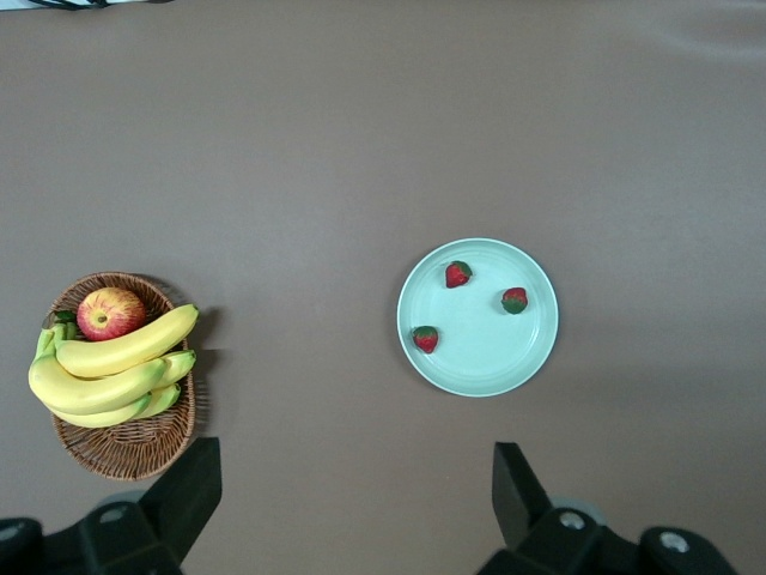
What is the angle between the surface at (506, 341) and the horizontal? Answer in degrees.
4°
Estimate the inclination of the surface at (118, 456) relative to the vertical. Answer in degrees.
55°
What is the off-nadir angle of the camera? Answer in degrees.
5°
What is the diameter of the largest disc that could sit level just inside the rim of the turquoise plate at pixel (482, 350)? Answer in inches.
7 inches
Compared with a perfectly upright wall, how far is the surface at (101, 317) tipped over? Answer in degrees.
85°
